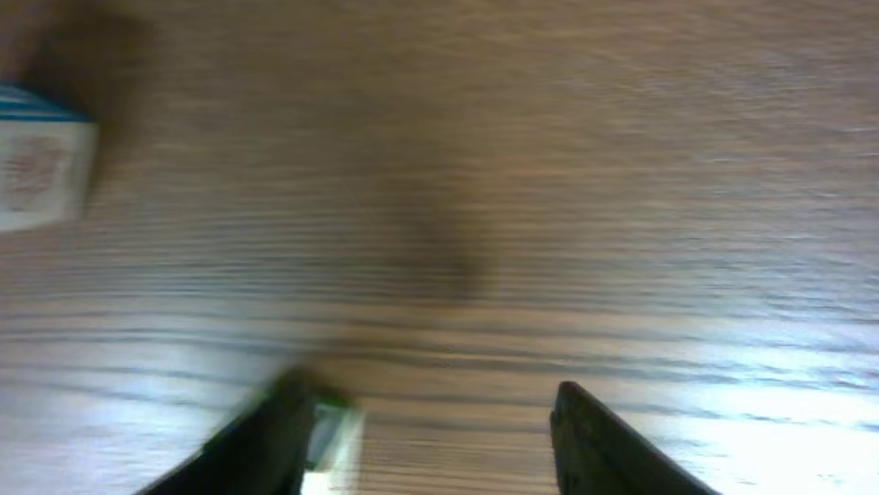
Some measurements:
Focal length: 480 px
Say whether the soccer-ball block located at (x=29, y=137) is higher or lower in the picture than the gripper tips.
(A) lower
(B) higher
(B)
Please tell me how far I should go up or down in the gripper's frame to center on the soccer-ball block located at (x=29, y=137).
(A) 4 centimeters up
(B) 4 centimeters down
(A)
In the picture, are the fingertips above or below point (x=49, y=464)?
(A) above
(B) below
(A)
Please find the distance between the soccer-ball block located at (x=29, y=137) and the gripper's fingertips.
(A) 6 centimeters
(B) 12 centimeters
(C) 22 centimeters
(B)
